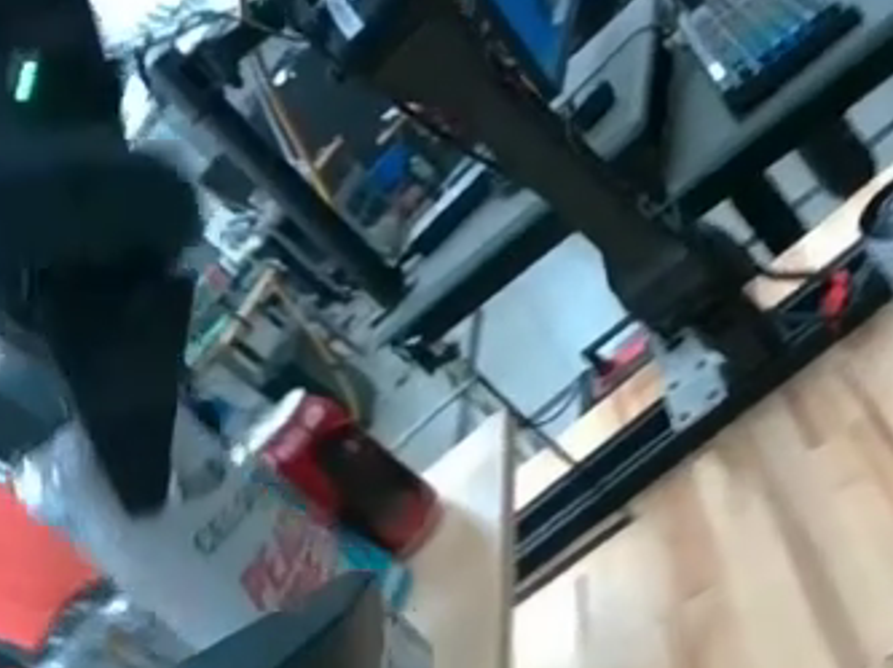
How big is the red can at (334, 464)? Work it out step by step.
Physical size ≈ 12.7 cm
Edge pixels: (275, 412), (422, 541)
Apparent size = √((422 - 275)² + (541 - 412)²) = 196 px
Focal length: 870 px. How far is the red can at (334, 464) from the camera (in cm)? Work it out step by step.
Distance = focal length · physical size / apparent size = 870 · 12.7 / 196 = 56.4 cm
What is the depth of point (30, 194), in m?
0.21
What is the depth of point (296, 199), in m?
1.10
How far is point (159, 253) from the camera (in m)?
0.23
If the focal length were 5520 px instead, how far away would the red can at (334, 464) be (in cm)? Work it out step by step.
Distance = focal length · physical size / apparent size = 5520 · 12.7 / 196 = 357.7 cm
